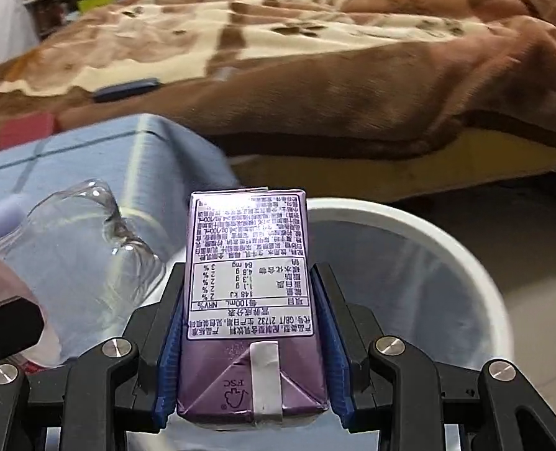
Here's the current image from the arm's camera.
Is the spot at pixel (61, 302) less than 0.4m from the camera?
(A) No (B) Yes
B
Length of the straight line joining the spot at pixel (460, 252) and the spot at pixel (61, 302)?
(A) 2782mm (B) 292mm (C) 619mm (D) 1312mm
B
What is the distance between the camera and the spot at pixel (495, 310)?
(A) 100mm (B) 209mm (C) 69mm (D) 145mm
B
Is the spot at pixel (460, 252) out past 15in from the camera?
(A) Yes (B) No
B
